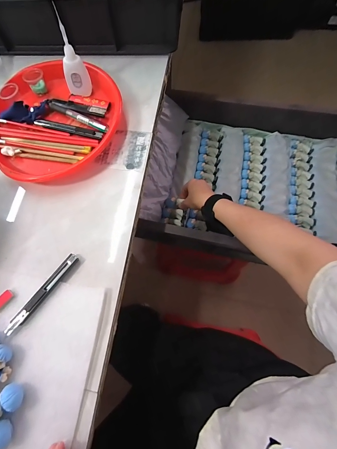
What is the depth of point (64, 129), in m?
0.409
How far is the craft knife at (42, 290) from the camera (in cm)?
32.6
